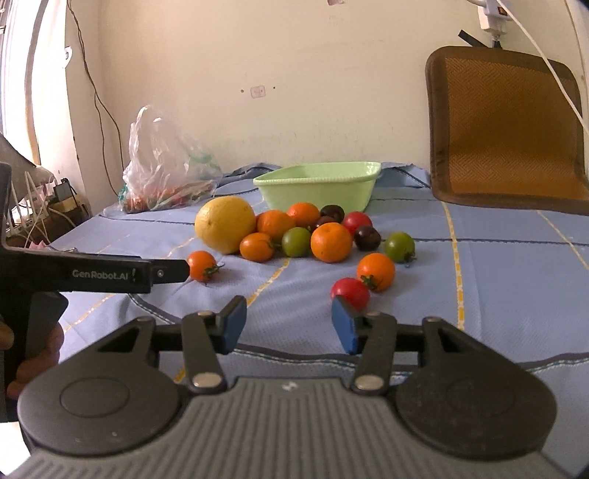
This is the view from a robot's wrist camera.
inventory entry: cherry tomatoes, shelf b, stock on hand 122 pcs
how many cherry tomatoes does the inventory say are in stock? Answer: the inventory lists 122 pcs.
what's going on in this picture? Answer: a black gripper is in front of a table covered in a blue striped cloth, with a bunch of round fruits or veggies, a light green tub and a clear plastic bag on it.
I'm checking: the spot at (x=87, y=94) further than 100cm from the camera? Write 1 for yes and 0 for no. Answer: 0
distance the spot at (x=334, y=331) and the light green basin located at (x=318, y=184)
(in centimeters) Answer: 20.7cm.
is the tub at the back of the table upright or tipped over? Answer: it's standing upright.
how far is the lone orange tomato located at (x=202, y=265) from the brown woven chair mat located at (x=508, y=129) in real life
(in centimeters) Answer: 53.1cm.
Work out which of the spot at (x=101, y=276) and the light green basin located at (x=318, y=184) is closer to the camera. Answer: The spot at (x=101, y=276).
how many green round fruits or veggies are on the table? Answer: there are two green ones.
